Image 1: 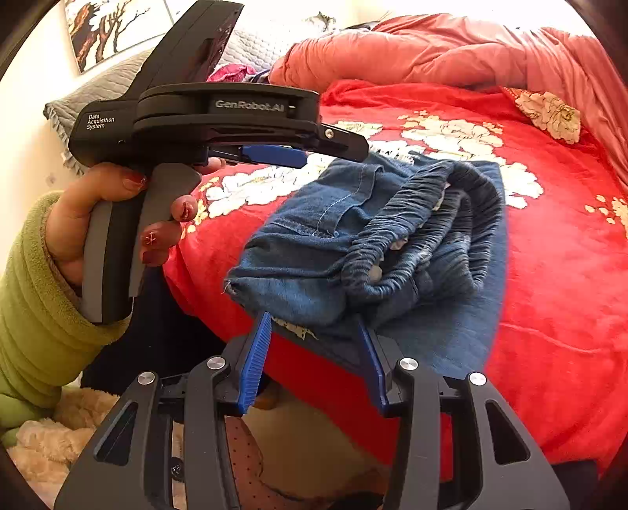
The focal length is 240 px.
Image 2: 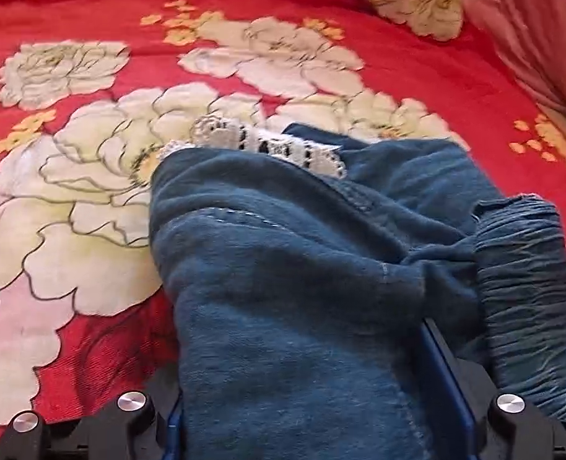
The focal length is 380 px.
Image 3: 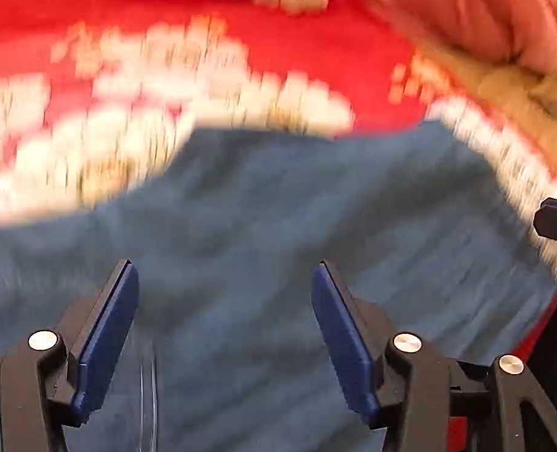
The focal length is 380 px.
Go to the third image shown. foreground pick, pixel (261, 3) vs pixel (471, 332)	pixel (471, 332)
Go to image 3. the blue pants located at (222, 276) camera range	7 inches
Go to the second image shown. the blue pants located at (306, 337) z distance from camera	4 inches
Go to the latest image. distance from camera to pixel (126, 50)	14 inches
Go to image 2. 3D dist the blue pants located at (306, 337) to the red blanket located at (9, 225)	6 inches
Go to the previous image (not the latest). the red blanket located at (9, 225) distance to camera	6 inches
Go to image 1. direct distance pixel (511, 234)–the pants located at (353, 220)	5 inches
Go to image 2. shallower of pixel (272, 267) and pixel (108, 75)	pixel (272, 267)
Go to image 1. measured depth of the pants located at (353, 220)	6 inches
